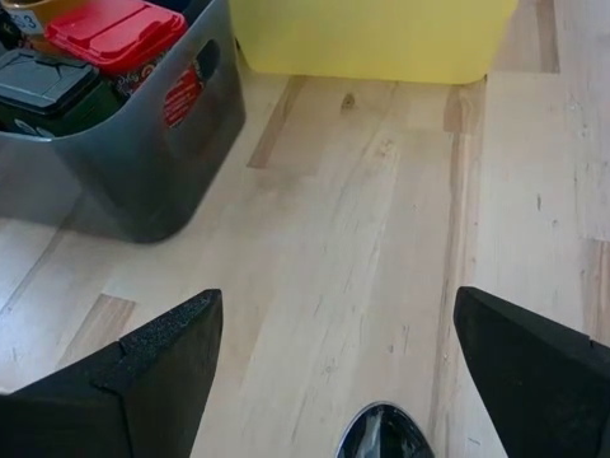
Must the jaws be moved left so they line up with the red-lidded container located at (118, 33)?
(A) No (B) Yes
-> B
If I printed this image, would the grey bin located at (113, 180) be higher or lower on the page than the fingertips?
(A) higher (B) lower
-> A
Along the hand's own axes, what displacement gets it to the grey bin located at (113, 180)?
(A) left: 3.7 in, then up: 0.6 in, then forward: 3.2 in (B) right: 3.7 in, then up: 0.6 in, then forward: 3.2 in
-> A
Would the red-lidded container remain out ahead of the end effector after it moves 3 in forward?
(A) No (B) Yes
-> B
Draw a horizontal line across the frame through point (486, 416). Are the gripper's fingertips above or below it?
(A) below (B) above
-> B
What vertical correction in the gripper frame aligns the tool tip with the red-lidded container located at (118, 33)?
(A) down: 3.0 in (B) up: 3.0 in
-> B
